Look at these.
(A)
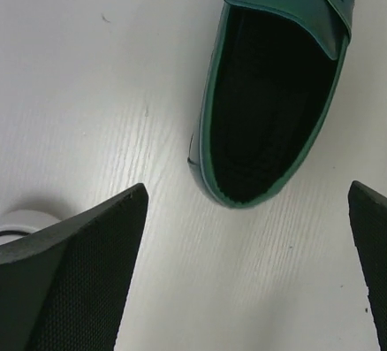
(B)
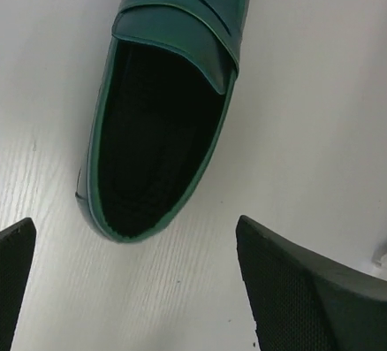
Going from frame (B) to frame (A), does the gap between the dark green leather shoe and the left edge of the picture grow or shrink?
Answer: grow
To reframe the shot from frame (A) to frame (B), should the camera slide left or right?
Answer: right
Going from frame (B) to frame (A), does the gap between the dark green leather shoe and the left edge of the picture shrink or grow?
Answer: grow
